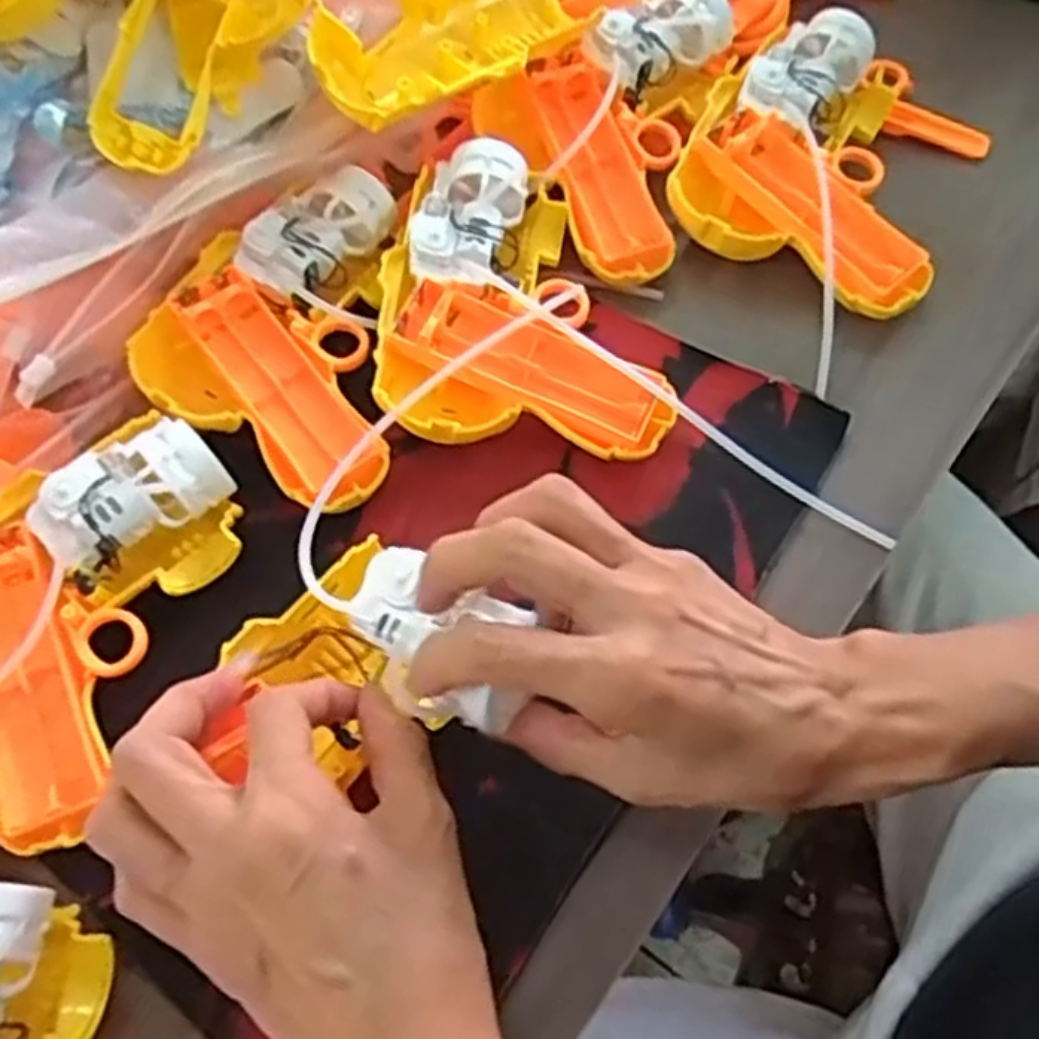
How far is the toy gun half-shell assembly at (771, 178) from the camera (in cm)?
45.8
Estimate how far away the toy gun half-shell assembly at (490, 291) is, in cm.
41.3
